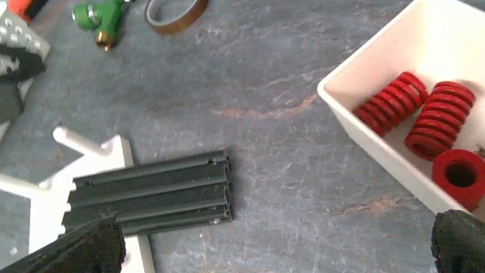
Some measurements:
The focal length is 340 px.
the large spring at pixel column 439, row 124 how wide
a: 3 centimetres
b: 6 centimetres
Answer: a
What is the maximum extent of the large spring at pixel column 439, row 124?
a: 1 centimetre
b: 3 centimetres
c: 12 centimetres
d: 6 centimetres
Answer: d
